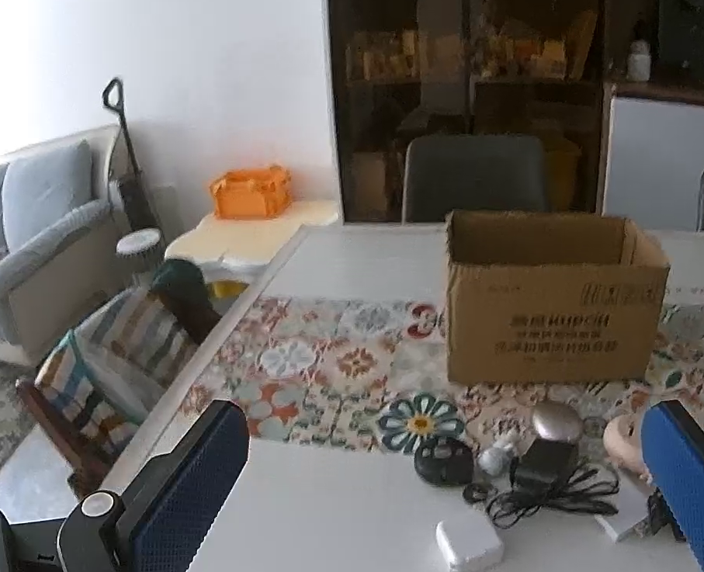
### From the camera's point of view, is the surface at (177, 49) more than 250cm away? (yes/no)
no

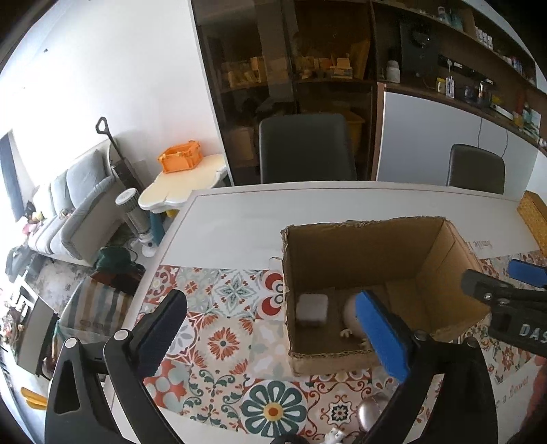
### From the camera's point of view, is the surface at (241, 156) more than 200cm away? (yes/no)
no

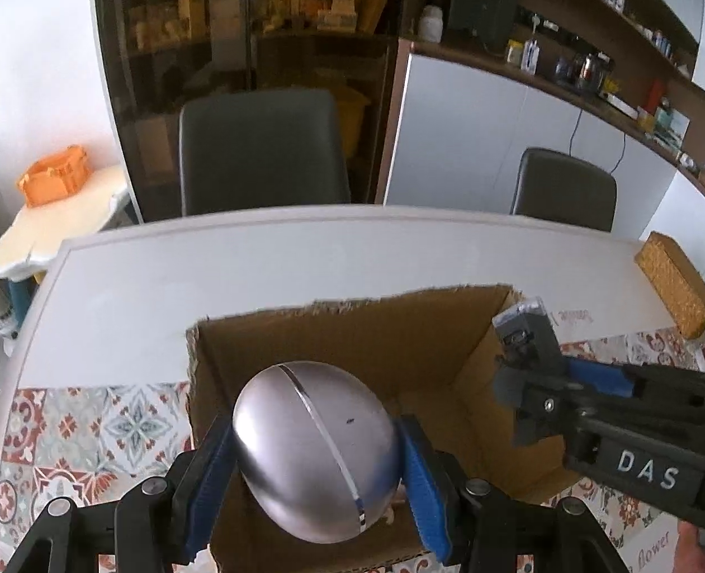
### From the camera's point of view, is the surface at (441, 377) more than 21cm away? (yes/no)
yes

